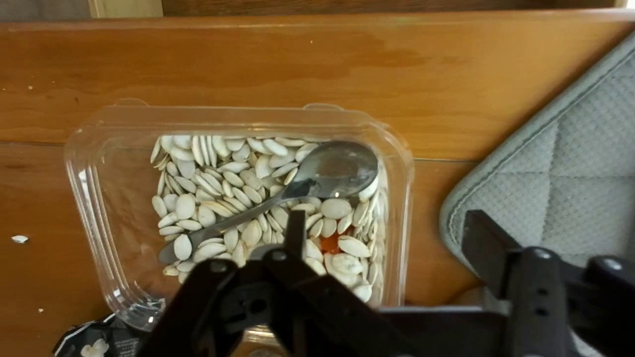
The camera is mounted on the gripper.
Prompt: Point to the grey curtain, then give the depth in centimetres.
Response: No grey curtain in view, so I can't say.

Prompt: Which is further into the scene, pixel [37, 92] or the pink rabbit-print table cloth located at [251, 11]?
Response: I can't tell, because I don't see any pink rabbit-print table cloth.

